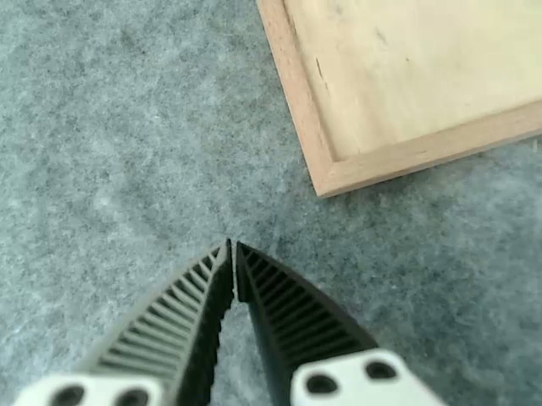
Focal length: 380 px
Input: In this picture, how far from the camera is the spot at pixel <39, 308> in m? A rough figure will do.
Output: Maybe 0.15 meters.
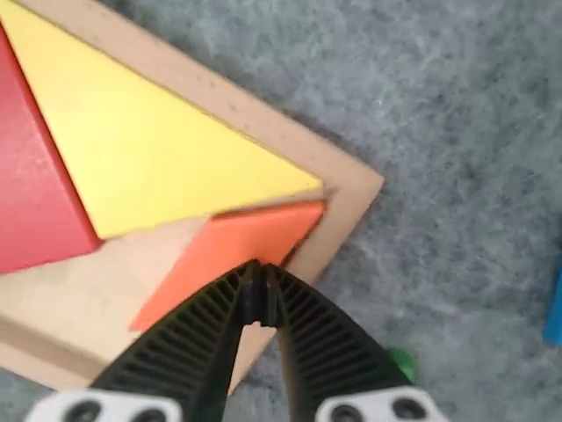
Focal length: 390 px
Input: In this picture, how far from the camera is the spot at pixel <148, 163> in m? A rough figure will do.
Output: Maybe 0.11 meters.
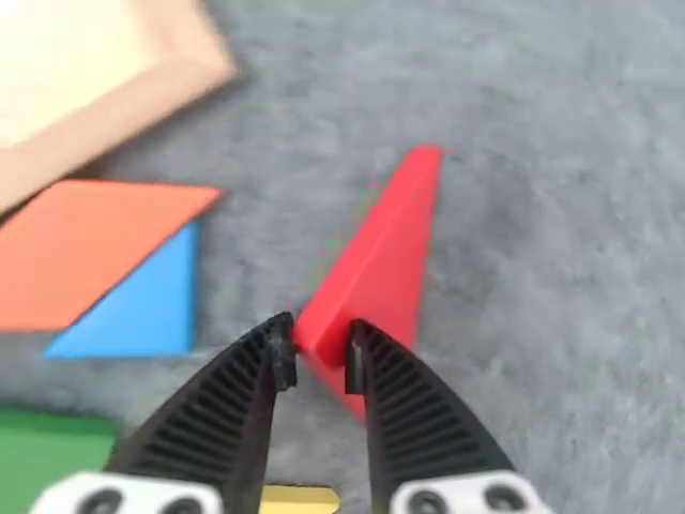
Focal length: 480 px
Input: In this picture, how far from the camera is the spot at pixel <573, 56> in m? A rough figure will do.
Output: Maybe 0.14 meters.
